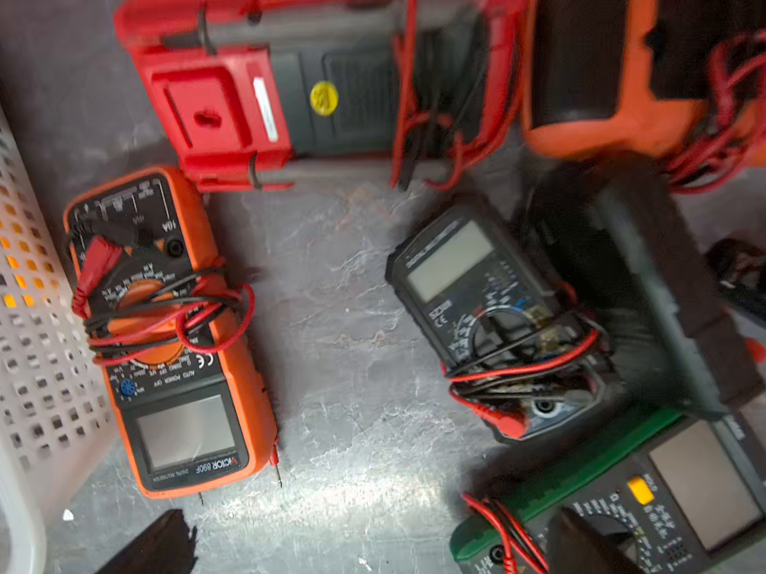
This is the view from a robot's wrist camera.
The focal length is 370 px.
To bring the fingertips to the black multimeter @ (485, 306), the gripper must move 0.060m right, 0.012m up and 0.107m forward.
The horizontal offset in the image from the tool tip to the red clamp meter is 0.030m left.
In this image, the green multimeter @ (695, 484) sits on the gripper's right.
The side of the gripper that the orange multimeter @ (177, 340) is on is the left.
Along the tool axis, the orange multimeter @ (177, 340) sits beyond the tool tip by 0.109m.
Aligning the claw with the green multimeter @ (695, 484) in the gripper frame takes 0.176m right and 0.072m down.
